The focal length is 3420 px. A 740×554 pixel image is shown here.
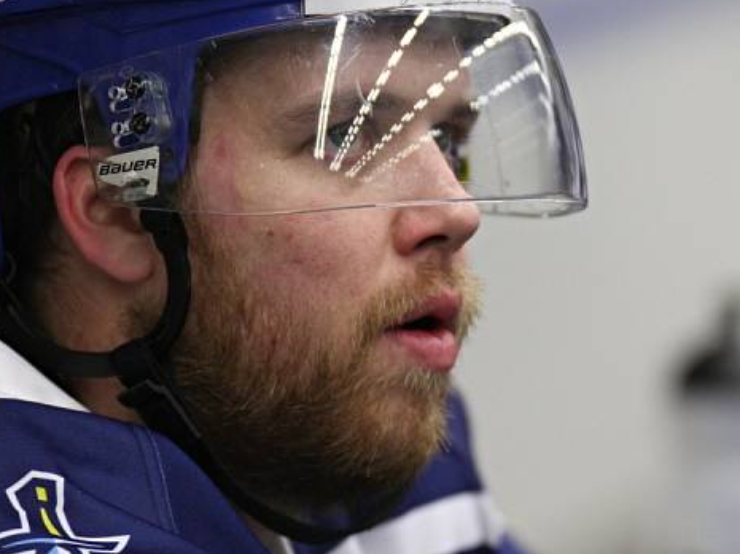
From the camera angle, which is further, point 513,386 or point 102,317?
point 513,386

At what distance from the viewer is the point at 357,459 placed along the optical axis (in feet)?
7.07

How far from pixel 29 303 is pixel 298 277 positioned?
0.25 metres

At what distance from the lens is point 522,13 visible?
228 cm

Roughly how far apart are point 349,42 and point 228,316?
0.20 meters

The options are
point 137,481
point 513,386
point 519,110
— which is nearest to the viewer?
point 137,481

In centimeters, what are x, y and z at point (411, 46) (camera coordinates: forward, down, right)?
(211, -14, 3)

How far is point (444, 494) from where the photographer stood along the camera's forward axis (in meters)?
2.68

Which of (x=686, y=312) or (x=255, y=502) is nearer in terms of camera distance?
(x=255, y=502)

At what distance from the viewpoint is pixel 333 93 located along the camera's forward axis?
2.07 meters

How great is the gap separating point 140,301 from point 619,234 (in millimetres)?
3388

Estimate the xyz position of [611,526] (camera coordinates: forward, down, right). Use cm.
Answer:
(551, 40, 39)

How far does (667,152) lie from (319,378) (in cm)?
369

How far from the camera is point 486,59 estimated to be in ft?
7.24

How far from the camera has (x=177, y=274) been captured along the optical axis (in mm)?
2130

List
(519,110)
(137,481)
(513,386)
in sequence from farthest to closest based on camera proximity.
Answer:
(513,386) > (519,110) > (137,481)

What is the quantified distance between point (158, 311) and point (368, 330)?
0.49ft

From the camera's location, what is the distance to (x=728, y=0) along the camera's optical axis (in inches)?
237

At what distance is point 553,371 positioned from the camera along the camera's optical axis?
5252 mm

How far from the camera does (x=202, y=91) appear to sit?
207 centimetres

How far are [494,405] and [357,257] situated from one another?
2952mm

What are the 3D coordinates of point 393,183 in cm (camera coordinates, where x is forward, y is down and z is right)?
(209, -6, 1)

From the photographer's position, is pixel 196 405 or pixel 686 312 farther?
pixel 686 312
